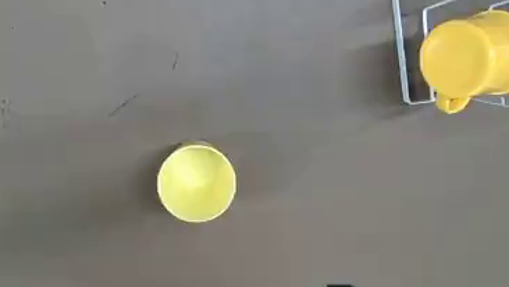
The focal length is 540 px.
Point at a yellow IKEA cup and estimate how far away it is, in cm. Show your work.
Pixel: (483, 55)
Edges: (466, 20), (494, 94)
Size in pixels = √((494 - 466)² + (94 - 20)²) = 79 px
Actual size ≈ 6.7 cm
Distance from the camera = focal length × actual size / size in pixels = 540 × 6.7 / 79 = 45.8 cm
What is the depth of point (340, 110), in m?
0.593
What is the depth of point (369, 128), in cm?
59.6
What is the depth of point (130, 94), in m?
0.589
